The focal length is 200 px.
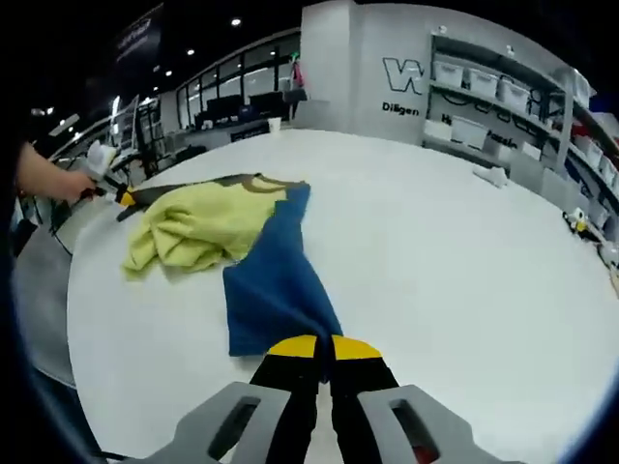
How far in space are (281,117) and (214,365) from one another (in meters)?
2.901

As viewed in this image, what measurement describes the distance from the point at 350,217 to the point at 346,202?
47 mm

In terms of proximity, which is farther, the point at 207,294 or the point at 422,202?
the point at 422,202

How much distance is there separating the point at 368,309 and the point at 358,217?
152 millimetres

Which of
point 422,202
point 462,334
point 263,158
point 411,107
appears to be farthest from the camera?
point 411,107

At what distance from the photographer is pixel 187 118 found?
14.549 ft

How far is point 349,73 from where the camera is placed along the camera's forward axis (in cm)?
182.4

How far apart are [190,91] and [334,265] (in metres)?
7.149

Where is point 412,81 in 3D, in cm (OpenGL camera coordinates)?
(107.1, 188.0, -166.5)

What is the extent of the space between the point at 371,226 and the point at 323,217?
0.230 feet

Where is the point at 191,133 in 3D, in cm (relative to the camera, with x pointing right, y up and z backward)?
(-182.9, 154.6, -219.3)

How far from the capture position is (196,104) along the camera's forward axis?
4.163 meters

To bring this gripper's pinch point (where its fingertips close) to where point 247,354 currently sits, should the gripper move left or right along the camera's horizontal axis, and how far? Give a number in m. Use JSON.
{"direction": "left", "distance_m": 0.067}

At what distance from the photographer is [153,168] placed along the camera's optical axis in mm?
2993

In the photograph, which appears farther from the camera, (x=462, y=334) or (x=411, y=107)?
(x=411, y=107)

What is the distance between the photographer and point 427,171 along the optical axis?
0.488m

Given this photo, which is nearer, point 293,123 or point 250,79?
point 293,123

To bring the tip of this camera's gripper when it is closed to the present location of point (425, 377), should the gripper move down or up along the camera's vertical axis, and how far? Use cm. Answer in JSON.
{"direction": "down", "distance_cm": 4.9}

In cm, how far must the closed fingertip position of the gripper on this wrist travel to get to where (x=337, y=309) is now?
4.8

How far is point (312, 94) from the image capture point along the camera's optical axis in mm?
2145

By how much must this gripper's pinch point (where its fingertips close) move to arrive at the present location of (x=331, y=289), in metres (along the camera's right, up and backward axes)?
(-0.001, 0.010, -0.066)

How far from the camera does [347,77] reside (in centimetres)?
184.5

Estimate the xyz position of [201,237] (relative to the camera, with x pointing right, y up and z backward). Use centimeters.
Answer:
(-13.9, 0.6, -21.2)

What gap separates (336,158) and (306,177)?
6.68 inches

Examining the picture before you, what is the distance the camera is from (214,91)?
370.2 centimetres

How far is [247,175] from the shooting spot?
1.398ft

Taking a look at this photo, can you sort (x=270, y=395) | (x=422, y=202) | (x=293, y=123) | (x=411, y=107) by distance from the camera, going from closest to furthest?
1. (x=270, y=395)
2. (x=422, y=202)
3. (x=411, y=107)
4. (x=293, y=123)
